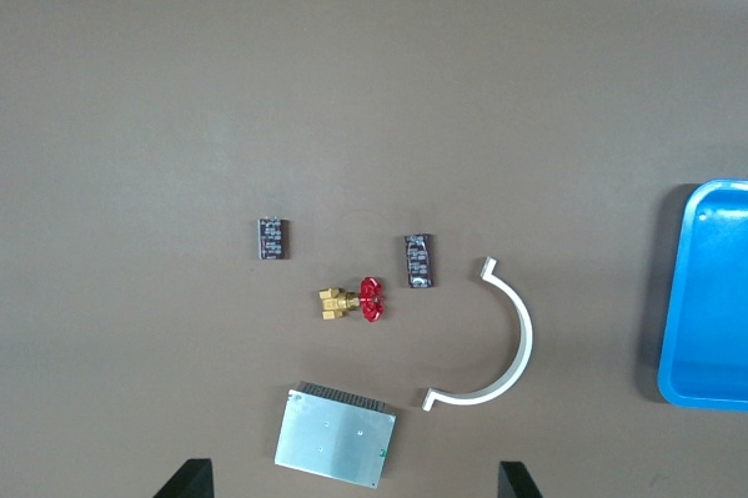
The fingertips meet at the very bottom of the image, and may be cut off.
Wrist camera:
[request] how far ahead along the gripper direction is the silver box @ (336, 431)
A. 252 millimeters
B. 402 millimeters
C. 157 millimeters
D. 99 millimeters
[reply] B
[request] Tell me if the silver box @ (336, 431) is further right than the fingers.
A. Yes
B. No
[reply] B
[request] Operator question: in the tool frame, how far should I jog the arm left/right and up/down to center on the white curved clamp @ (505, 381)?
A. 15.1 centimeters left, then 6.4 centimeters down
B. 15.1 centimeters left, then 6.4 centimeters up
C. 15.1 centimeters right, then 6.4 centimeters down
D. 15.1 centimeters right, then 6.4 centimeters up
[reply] C
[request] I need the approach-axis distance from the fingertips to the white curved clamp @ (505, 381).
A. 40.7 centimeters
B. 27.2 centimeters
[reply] A
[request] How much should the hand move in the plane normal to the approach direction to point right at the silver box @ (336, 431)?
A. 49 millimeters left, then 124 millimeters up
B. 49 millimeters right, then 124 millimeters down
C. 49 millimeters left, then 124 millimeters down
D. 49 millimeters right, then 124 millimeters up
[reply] C
